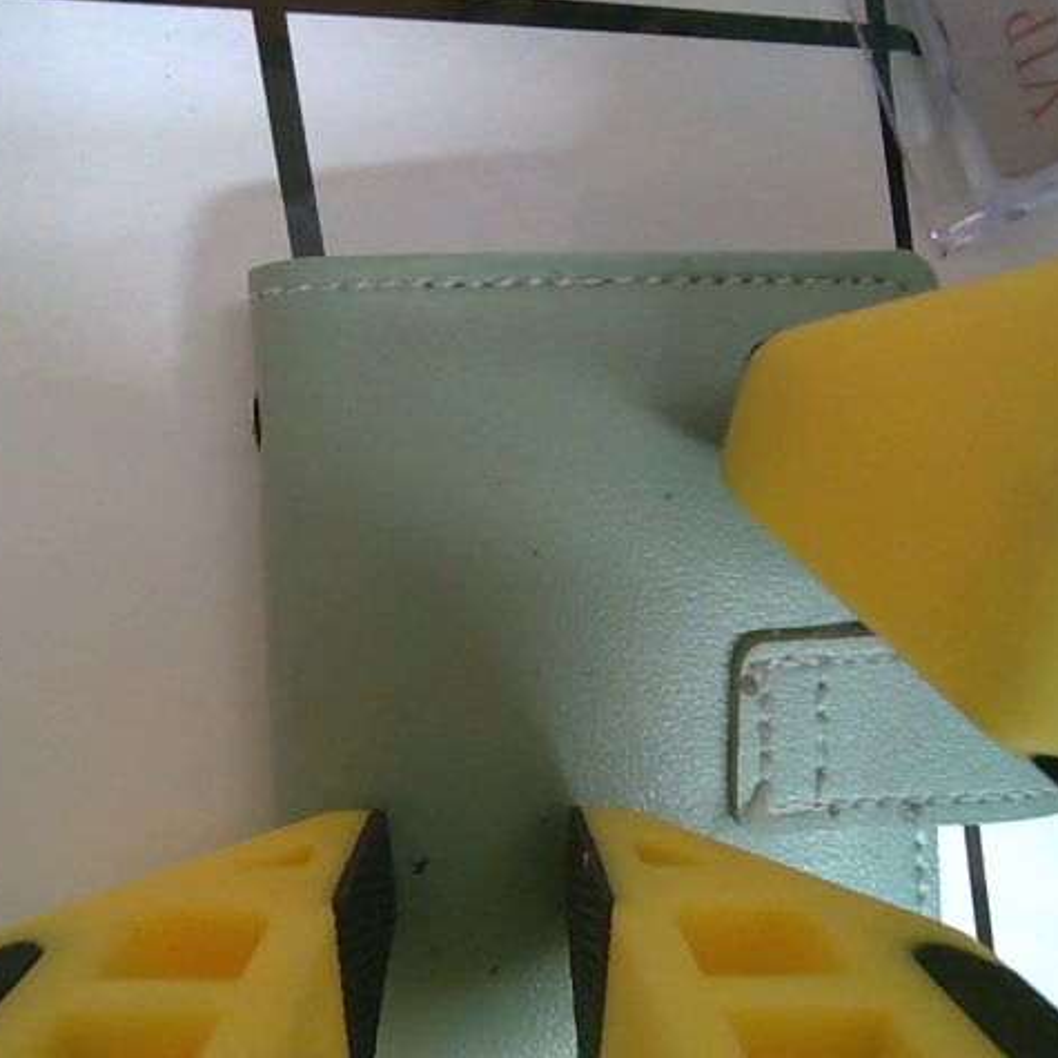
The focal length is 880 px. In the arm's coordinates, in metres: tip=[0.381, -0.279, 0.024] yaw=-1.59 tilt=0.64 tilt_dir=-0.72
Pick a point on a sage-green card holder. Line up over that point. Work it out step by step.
Sage-green card holder: pixel (533, 546)
Where the gripper would land: (474, 849)
Error right in the image ≈ 0.004 m
Error up in the image ≈ 0.032 m
Image right, in the arm's axes = (cos(yaw), sin(yaw)) = (cos(-1.59), sin(-1.59)) = (-0.019, -1.000)
Image up, in the arm's axes = (-sin(yaw), cos(yaw)) = (1.000, -0.019)
Move = error right × image right + error up × image up = 0.004 × (-0.019, -1.000) + 0.032 × (1.000, -0.019) = (0.032, -0.005) m
New position = tip + move = (0.381, -0.279) + (0.032, -0.005) = (0.413, -0.284) m
Length of the move = √(0.032² + (-0.005)²) = 0.032 m
Lined up before the move (within 0.02 m)? 0.032 ≥ 0.02, so no
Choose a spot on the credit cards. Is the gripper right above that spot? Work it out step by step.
Credit cards: pixel (1034, 79)
Where the gripper would land: (474, 849)
Error right in the image ≈ 0.093 m
Error up in the image ≈ 0.103 m
Image right, in the arm's axes = (cos(yaw), sin(yaw)) = (cos(-1.59), sin(-1.59)) = (-0.019, -1.000)
Image up, in the arm's axes = (-sin(yaw), cos(yaw)) = (1.000, -0.019)
Move = error right × image right + error up × image up = 0.093 × (-0.019, -1.000) + 0.103 × (1.000, -0.019) = (0.101, -0.095) m
New position = tip + move = (0.381, -0.279) + (0.101, -0.095) = (0.482, -0.374) m
Length of the move = √(0.101² + (-0.095)²) = 0.139 m
Lined up (within 0.02 m)? 0.139 ≥ 0.02, so no
